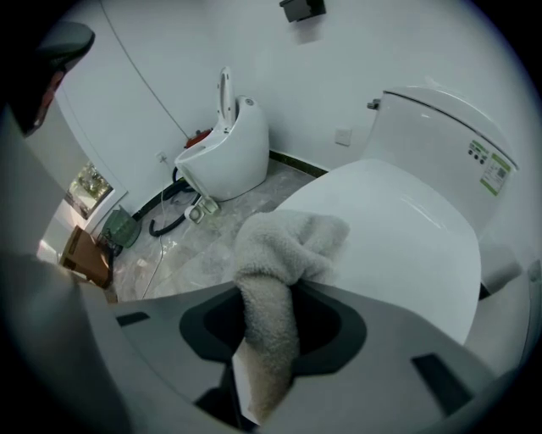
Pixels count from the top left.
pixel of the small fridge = Not in frame
cloth visible = 1
